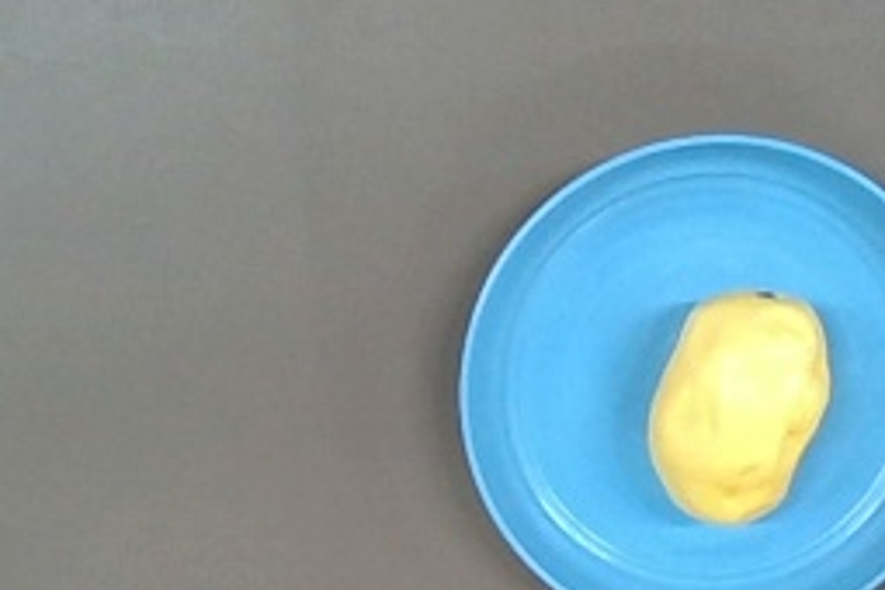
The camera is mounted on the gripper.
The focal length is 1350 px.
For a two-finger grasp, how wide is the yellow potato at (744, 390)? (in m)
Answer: To grasp the yellow potato at (744, 390), the gripper must open about 0.060 metres.
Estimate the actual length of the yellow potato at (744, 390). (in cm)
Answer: The longest side of the yellow potato at (744, 390) is approximately 8.8 centimetres.
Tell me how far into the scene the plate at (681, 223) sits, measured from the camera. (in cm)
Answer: The estimated depth of the plate at (681, 223) from the camera is 51.9 centimetres.
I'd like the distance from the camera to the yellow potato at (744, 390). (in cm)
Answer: Measured from the camera, the yellow potato at (744, 390) is 48.8 centimetres away.
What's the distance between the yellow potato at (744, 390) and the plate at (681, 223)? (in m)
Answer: Between the yellow potato at (744, 390) and the plate at (681, 223), the distance is 0.076 metres.
